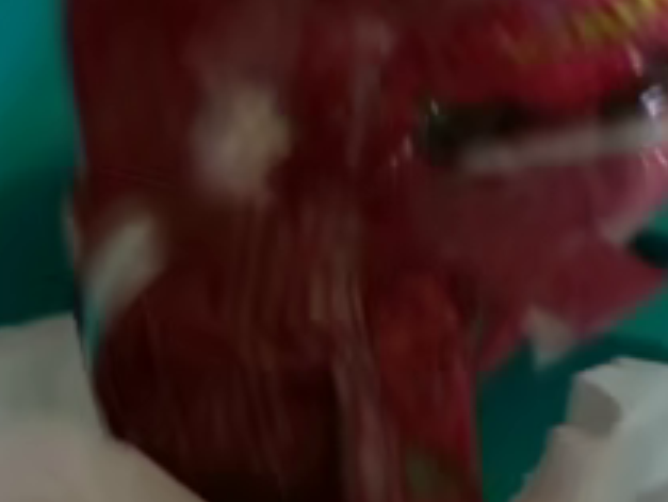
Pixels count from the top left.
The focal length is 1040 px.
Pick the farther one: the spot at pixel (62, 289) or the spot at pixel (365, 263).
the spot at pixel (62, 289)
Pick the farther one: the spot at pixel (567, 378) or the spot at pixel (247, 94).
the spot at pixel (567, 378)
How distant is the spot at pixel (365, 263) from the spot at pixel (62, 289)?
46 mm
